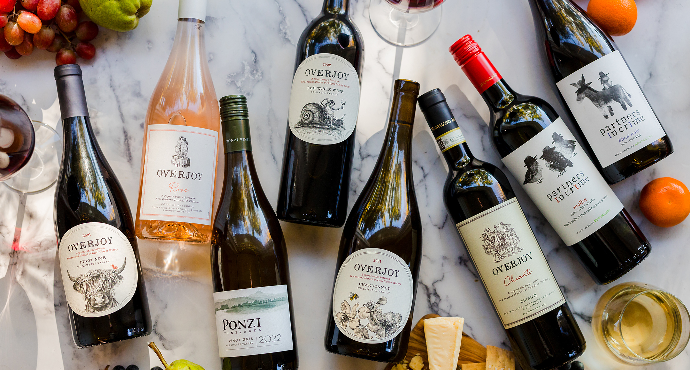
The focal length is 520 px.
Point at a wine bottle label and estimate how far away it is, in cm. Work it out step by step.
Position in the image: (510, 264)
Endpoints: (485, 211), (536, 316)
Size in pixels = sqrt((536 - 485)^2 + (316 - 211)^2) = 117 px
Physical size: about 12.0 cm
Depth = focal length * physical size / size in pixels = 520 * 12.0 / 117 = 53.3 cm
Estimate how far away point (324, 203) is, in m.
0.540
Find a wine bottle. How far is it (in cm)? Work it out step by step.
Position in the image: (94, 231)
Endpoints: (65, 64), (113, 341)
Size in pixels = sqrt((113 - 65)^2 + (341 - 64)^2) = 281 px
Physical size: about 29.1 cm
Depth = focal length * physical size / size in pixels = 520 * 29.1 / 281 = 53.9 cm
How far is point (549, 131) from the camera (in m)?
0.541
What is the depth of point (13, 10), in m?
0.583
